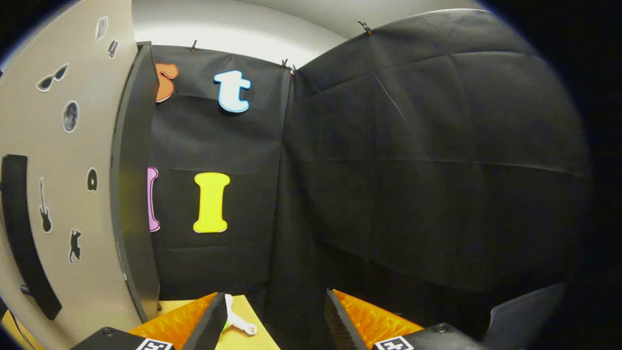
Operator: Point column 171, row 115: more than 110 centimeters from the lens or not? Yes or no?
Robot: no
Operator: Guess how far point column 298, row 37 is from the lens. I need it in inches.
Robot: 47.4 inches
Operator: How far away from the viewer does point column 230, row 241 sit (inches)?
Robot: 33.3 inches
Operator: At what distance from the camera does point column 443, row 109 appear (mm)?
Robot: 500 millimeters
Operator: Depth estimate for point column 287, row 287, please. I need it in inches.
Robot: 35.3 inches
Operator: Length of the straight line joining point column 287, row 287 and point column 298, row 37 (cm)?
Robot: 171.1 centimeters
